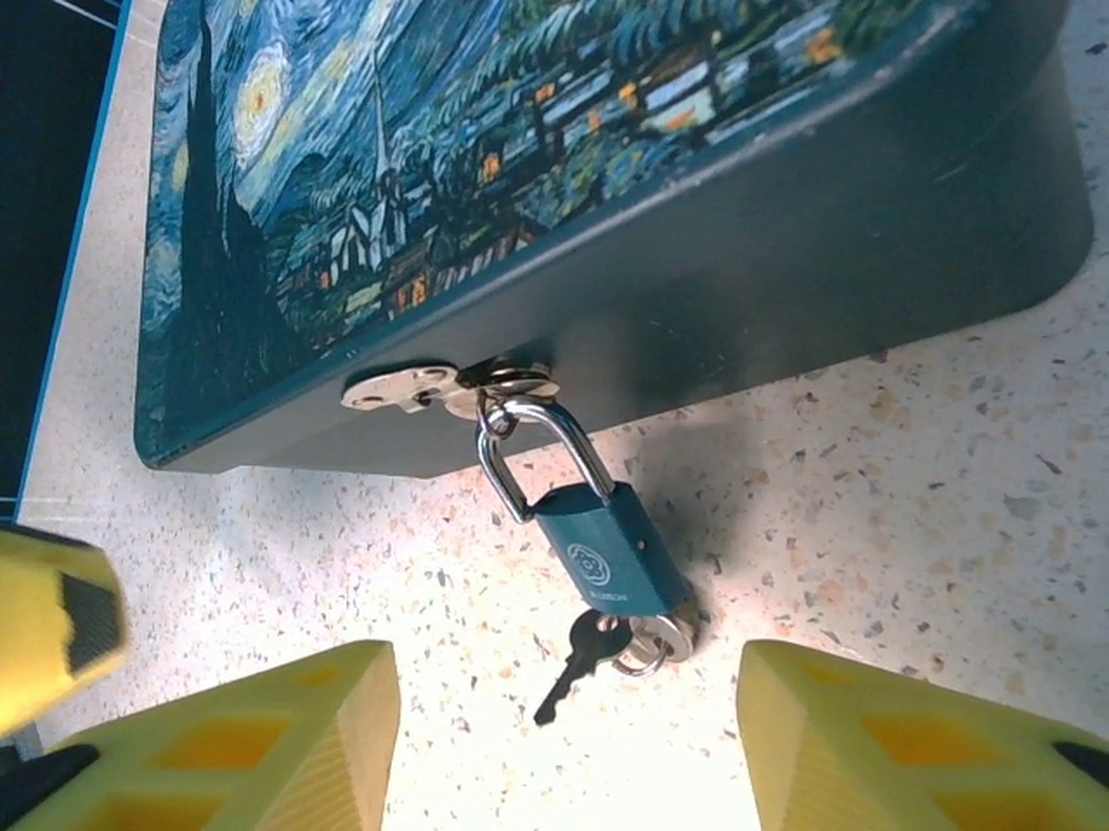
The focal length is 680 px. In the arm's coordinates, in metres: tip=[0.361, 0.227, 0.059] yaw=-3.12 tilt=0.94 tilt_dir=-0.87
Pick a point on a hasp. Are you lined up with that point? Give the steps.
Hasp: at (425, 386)
Spot straight below the gripper: (734, 644)
Error right in the picture ≈ -0.016 m
Error up in the picture ≈ 0.040 m
Picture right, in the arm's axes = (cos(yaw), sin(yaw)) = (cos(-3.12), sin(-3.12)) = (-1.000, -0.022)
Picture up, in the arm's axes = (-sin(yaw), cos(yaw)) = (0.022, -1.000)
Move = error right * picture right + error up * picture up = -0.016 * (-1.000, -0.022) + 0.040 * (0.022, -1.000) = (0.017, -0.040) m
New position = tip + move = (0.361, 0.227) + (0.017, -0.040) = (0.378, 0.187) m
Length of the move = sqrt(0.017^2 + (-0.040)^2) = 0.043 m
Lined up (within 0.02 m)? 0.043 >= 0.02, so no
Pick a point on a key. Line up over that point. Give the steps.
Key: at (657, 639)
Spot straight below the gripper: (734, 644)
Error right in the picture ≈ -0.015 m
Error up in the picture ≈ 0.000 m
Picture right, in the arm's axes = (cos(yaw), sin(yaw)) = (cos(-3.12), sin(-3.12)) = (-1.000, -0.022)
Picture up, in the arm's axes = (-sin(yaw), cos(yaw)) = (0.022, -1.000)
Move = error right * picture right + error up * picture up = -0.015 * (-1.000, -0.022) + 0.000 * (0.022, -1.000) = (0.015, 0.000) m
New position = tip + move = (0.361, 0.227) + (0.015, 0.000) = (0.376, 0.227) m
Length of the move = sqrt(0.015^2 + 0.000^2) = 0.015 m
Already lined up (within 0.02 m)? 0.015 < 0.02, so yes
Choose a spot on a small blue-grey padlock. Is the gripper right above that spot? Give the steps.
Small blue-grey padlock: at (605, 551)
Spot straight below the gripper: (734, 644)
Error right in the picture ≈ -0.012 m
Error up in the picture ≈ 0.017 m
Picture right, in the arm's axes = (cos(yaw), sin(yaw)) = (cos(-3.12), sin(-3.12)) = (-1.000, -0.022)
Picture up, in the arm's axes = (-sin(yaw), cos(yaw)) = (0.022, -1.000)
Move = error right * picture right + error up * picture up = -0.012 * (-1.000, -0.022) + 0.017 * (0.022, -1.000) = (0.012, -0.017) m
New position = tip + move = (0.361, 0.227) + (0.012, -0.017) = (0.373, 0.210) m
Length of the move = sqrt(0.012^2 + (-0.017)^2) = 0.021 m
Lined up (within 0.02 m)? 0.021 >= 0.02, so no
